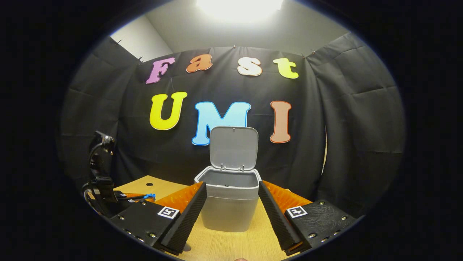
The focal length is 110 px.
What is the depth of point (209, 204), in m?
0.277
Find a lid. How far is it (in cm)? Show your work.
Pixel: (233, 143)
Edge pixels: (209, 146), (257, 149)
Apparent size = √((257 − 209)² + (149 − 146)²) = 48 px
Actual size ≈ 19.3 cm
Distance = focal length × actual size / apparent size = 110 × 19.3 / 48 = 44.2 cm
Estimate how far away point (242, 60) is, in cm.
73.6
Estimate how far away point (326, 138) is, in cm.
60.6
